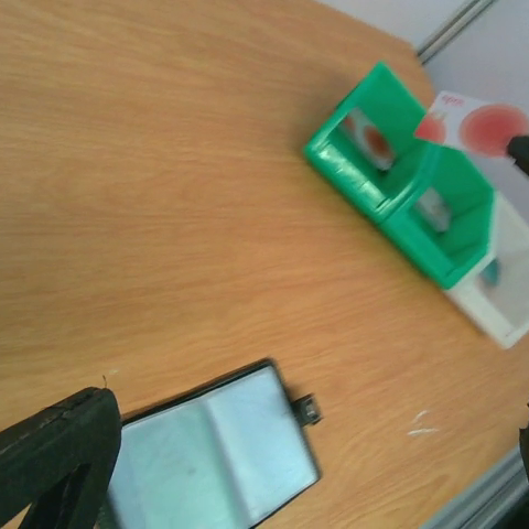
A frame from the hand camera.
Q1. What's the real length of the pale red-marked plastic card at (459, 121), longest dimension, in m?
A1. Approx. 0.075 metres

